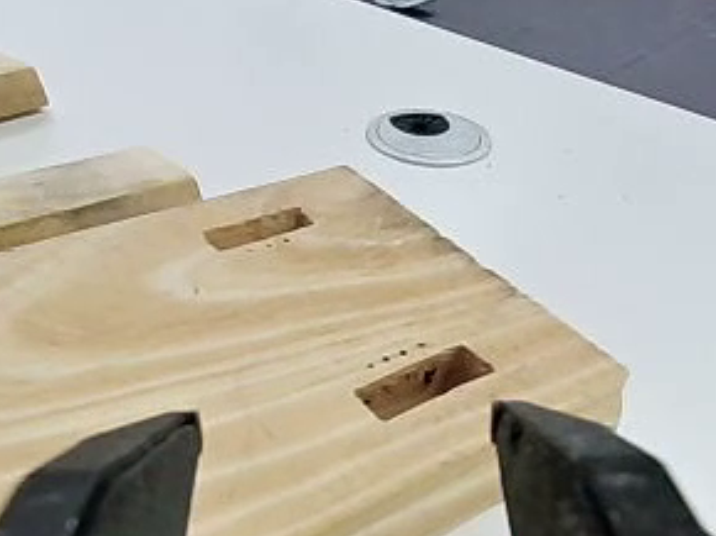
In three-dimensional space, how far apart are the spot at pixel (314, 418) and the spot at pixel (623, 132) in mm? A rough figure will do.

253 mm

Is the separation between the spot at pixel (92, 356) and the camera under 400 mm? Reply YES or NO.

YES

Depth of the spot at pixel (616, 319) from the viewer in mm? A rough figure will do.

236 mm

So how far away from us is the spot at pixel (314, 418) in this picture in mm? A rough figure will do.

161 mm

